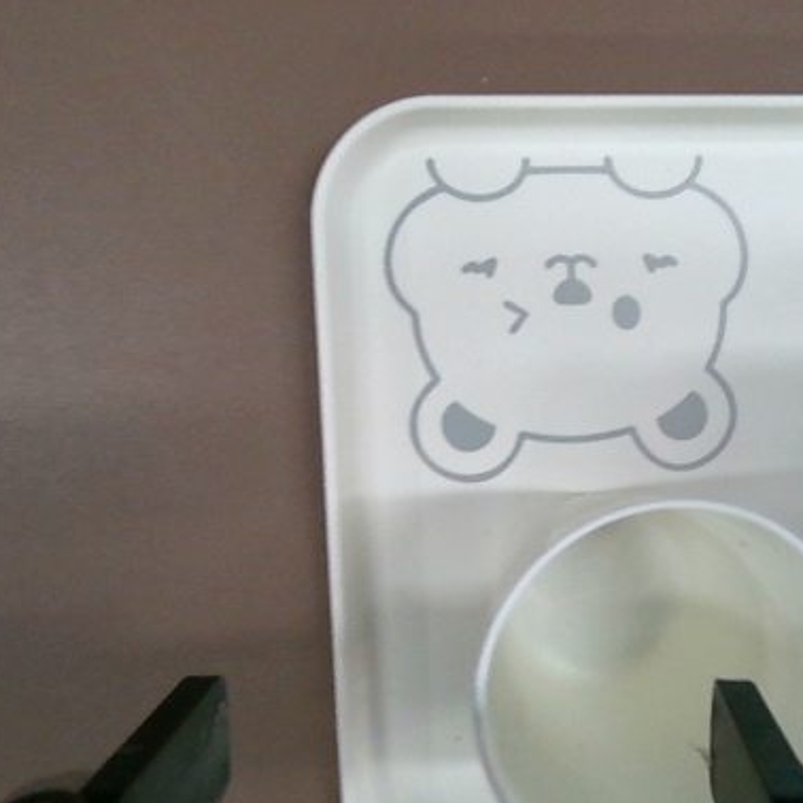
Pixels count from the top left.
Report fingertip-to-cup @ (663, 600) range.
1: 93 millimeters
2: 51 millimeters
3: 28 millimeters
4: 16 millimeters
1
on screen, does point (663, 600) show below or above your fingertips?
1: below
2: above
2
